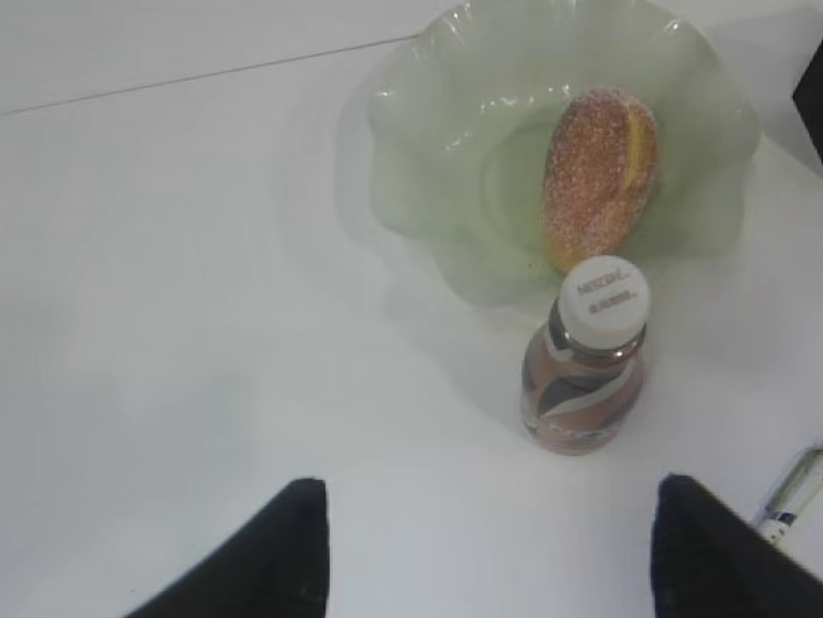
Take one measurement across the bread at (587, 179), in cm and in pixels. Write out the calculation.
Physical span ~ 5.7 cm
Endpoints: (546, 171), (649, 192)
Apparent span = sqrt((649 - 546)**2 + (192 - 171)**2) = 105 px
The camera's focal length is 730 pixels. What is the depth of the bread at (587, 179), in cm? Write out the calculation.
Depth = focal length * physical span / apparent span = 730 * 5.7 / 105 = 39.6 cm
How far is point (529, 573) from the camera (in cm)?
38.4
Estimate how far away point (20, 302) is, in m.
0.447
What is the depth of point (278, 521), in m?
0.100
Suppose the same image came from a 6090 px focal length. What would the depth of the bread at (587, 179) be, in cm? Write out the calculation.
Depth = focal length * physical span / apparent span = 6090 * 5.7 / 105 = 330.6 cm
